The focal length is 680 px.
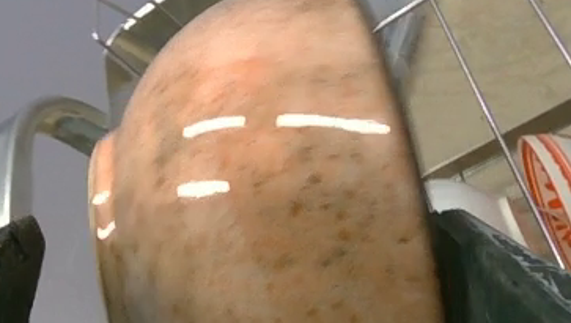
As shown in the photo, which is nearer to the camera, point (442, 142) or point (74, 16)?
point (442, 142)

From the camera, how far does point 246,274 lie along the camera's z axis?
0.119 metres

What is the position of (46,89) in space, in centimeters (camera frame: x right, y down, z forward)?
(-23.3, -7.1, 65.2)

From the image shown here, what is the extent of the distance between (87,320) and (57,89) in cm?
22.8

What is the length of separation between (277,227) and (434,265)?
2.8 cm

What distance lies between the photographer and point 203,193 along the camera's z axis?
120 millimetres

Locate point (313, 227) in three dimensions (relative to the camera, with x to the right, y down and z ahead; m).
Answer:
(0.005, 0.011, 0.117)

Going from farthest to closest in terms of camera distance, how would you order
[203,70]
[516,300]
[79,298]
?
[79,298] > [203,70] > [516,300]

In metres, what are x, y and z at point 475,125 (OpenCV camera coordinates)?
(0.169, -0.033, 0.600)

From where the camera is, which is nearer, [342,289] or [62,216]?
[342,289]

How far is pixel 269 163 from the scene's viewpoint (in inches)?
4.64

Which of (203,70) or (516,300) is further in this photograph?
(203,70)

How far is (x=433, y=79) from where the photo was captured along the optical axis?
2.111 ft

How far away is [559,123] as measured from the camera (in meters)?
0.495

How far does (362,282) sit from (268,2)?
0.060 metres

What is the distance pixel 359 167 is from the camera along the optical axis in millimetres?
117

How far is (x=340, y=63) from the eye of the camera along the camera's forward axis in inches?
4.82

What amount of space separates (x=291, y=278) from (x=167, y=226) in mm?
24

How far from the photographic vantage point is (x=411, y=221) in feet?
0.382

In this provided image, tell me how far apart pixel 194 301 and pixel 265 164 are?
27 mm

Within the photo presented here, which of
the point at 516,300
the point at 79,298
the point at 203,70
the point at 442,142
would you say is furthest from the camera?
the point at 79,298

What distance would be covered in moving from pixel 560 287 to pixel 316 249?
0.039 metres

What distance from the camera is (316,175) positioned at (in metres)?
0.117
